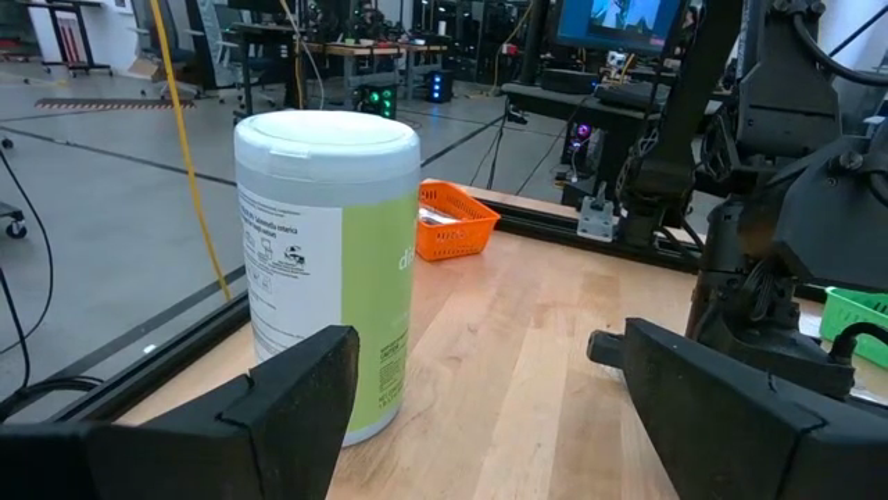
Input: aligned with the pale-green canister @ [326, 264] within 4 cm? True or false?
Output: False.
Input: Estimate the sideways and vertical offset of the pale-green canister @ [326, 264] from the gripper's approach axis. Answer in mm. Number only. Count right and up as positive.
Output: (-77, -34)
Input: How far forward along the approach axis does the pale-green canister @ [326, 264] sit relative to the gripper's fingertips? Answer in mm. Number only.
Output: 133
